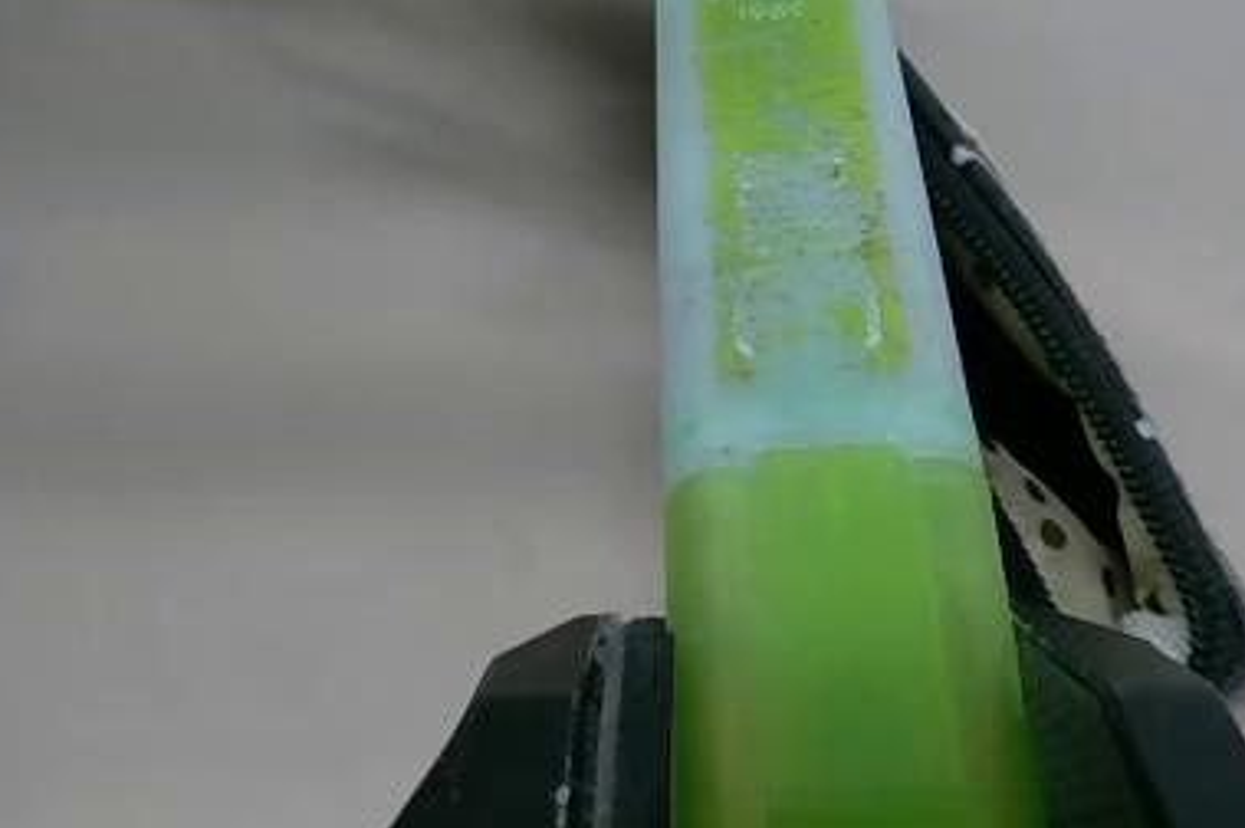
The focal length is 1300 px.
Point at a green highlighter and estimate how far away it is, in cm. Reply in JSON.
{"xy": [852, 747], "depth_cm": 8.2}
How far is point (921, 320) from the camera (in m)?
0.106
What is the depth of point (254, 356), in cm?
23.0
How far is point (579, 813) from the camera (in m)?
0.071
